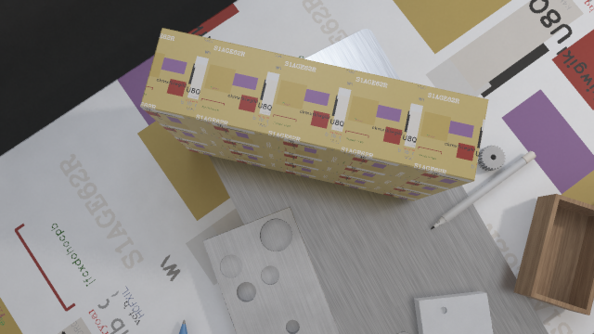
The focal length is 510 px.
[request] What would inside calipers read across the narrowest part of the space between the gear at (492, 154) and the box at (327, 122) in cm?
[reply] 6
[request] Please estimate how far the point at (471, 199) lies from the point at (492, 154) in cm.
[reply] 5
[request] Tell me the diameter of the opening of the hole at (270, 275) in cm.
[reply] 2
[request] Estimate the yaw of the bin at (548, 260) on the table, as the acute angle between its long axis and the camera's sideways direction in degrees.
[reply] 72
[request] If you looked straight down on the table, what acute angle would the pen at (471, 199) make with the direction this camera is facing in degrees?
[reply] 50
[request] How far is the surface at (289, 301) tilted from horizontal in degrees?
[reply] 0
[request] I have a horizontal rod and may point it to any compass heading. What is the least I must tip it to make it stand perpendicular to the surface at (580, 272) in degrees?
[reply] 1
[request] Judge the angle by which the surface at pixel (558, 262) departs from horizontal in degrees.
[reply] 0
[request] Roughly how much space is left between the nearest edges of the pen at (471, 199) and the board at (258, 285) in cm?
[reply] 12
